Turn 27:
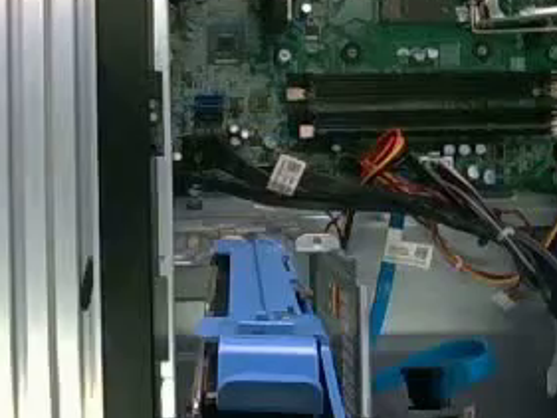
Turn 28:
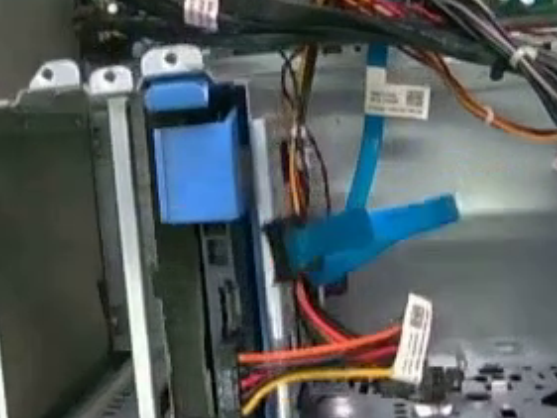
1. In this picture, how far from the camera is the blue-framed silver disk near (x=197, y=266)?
0.22 metres
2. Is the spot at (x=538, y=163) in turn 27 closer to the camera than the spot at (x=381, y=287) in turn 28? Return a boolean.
false
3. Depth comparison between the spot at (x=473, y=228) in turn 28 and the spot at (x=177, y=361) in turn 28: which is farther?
the spot at (x=473, y=228) in turn 28
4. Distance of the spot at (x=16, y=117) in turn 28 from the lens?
0.28 metres
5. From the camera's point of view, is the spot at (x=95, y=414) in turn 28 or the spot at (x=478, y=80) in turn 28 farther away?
the spot at (x=478, y=80) in turn 28
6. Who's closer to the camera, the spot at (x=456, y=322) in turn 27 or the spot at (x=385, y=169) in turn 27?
the spot at (x=385, y=169) in turn 27
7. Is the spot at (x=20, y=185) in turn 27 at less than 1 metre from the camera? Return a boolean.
true
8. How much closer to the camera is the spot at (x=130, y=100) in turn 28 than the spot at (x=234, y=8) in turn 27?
0.22 metres
